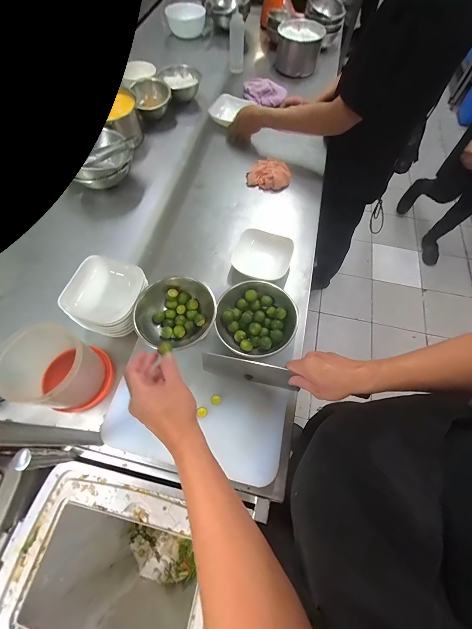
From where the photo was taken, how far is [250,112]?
2.776 ft

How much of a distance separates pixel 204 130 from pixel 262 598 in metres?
1.15

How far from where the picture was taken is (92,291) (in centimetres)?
56.8

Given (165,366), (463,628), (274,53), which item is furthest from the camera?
(274,53)

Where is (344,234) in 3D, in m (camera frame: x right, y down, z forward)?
(0.530, -0.395, 1.313)

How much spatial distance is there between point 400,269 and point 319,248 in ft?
2.20

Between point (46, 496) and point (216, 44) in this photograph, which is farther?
point (216, 44)

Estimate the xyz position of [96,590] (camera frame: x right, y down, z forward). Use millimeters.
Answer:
(-379, 745, 742)

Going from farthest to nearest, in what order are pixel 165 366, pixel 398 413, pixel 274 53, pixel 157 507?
pixel 274 53
pixel 157 507
pixel 165 366
pixel 398 413

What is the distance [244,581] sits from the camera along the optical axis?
275mm

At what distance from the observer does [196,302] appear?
618 mm

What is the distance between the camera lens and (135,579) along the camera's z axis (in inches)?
32.98

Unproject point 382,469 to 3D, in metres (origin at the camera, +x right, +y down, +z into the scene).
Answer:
(0.130, 0.137, 0.241)

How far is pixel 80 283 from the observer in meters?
0.56

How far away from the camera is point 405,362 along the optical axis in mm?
413

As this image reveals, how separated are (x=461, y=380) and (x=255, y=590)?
0.35 m

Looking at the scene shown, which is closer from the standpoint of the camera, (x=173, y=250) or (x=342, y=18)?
(x=173, y=250)

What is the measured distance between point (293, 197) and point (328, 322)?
93.7 centimetres

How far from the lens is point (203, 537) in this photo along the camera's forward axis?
29.6 cm

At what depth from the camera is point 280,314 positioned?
22.98 inches

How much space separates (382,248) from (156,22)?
1744mm

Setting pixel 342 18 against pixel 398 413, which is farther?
pixel 342 18

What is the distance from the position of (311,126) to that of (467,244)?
159.1 cm
